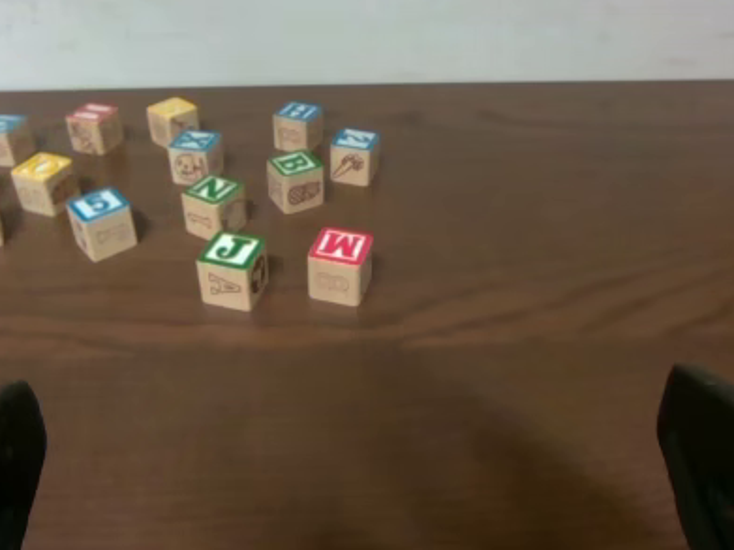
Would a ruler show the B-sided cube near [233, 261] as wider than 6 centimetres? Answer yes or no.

no

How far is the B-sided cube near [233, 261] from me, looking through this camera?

About 32.7 centimetres.

